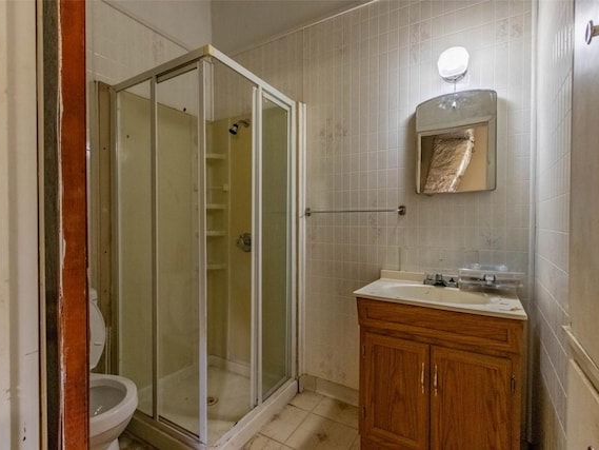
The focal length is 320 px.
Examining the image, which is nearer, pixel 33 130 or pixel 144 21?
pixel 33 130

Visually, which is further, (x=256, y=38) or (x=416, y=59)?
(x=256, y=38)

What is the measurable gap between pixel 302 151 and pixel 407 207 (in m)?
0.76

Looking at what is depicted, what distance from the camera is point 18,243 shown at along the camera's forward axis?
1.04 ft

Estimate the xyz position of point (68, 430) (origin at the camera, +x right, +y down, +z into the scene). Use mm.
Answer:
(-265, 236, 354)

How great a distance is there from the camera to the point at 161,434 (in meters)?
1.55

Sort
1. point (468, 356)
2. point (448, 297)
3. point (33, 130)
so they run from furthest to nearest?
1. point (448, 297)
2. point (468, 356)
3. point (33, 130)

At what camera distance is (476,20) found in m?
1.61

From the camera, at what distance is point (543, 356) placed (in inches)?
52.6

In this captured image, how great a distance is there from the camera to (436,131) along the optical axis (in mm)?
1674

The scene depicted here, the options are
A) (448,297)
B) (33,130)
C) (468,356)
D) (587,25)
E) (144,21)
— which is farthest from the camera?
(144,21)

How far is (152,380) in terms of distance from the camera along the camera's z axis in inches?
69.8

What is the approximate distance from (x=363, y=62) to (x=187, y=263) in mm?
1567

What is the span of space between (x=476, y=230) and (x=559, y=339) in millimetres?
689

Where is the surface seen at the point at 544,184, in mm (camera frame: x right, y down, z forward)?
(991, -162, 1321)

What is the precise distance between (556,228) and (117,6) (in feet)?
7.81

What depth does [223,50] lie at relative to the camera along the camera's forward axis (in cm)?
239

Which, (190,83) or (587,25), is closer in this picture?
(587,25)

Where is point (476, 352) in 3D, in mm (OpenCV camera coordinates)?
(691, 499, 1267)

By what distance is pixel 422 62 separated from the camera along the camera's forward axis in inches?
68.2

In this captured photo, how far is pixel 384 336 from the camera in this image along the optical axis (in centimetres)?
145

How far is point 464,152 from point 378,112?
524 millimetres

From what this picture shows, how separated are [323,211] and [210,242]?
0.74 m
